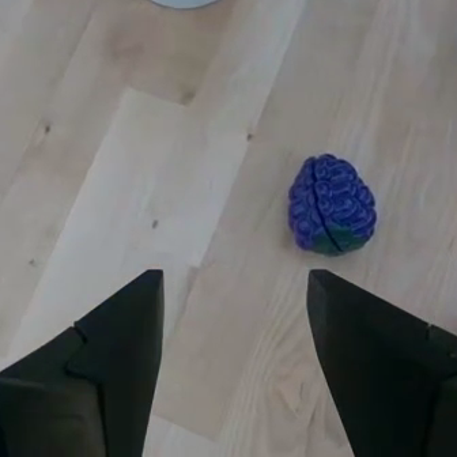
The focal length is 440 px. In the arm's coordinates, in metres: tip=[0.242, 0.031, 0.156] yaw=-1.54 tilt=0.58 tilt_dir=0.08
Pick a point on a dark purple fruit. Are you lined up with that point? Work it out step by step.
Dark purple fruit: at (332, 206)
Going straight down, the gripper lands at: (227, 308)
Error right in the image ≈ 0.056 m
Error up in the image ≈ 0.052 m
Image right, in the arm's axes = (cos(yaw), sin(yaw)) = (cos(-1.54), sin(-1.54)) = (0.031, -1.000)
Image up, in the arm's axes = (-sin(yaw), cos(yaw)) = (1.000, 0.031)
Move = error right * image right + error up * image up = 0.056 * (0.031, -1.000) + 0.052 * (1.000, 0.031) = (0.054, -0.054) m
Target = tip + move = (0.242, 0.031) + (0.054, -0.054) = (0.296, -0.023) m
Length of the move = sqrt(0.054^2 + (-0.054)^2) = 0.076 m
Lined up (within 0.02 m)? 0.076 >= 0.02, so no
